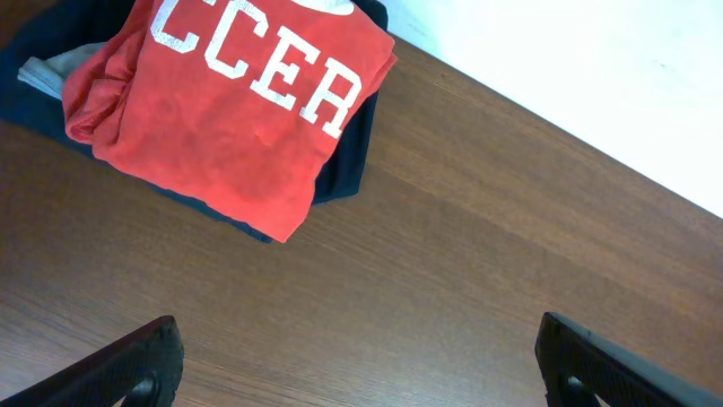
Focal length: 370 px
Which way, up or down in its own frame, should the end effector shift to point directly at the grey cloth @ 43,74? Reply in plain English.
To aim directly at the grey cloth @ 43,74, the end effector must shift, in its own frame, up.

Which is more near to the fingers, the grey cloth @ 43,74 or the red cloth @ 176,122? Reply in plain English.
My pick is the red cloth.

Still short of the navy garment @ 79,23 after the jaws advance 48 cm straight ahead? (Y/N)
N

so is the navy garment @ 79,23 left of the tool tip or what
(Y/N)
Y

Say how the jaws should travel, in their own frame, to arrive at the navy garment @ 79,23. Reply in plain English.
It's 23.1 cm left, 7.5 cm up and 25.9 cm forward in the gripper's frame.

